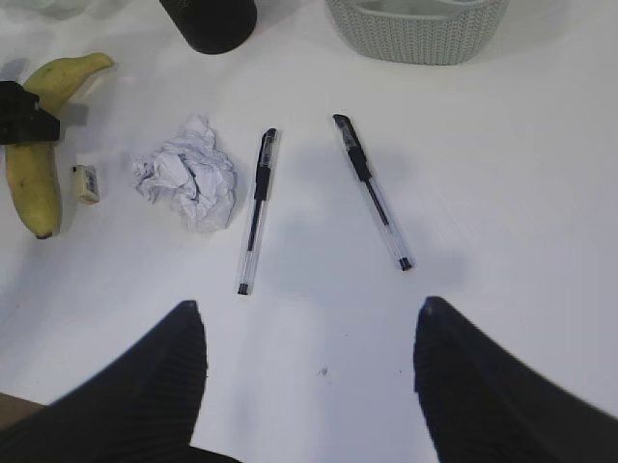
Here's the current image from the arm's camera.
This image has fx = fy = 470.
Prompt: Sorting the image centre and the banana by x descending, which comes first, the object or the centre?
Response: The centre

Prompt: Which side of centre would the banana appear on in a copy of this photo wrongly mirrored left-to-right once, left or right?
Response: Right

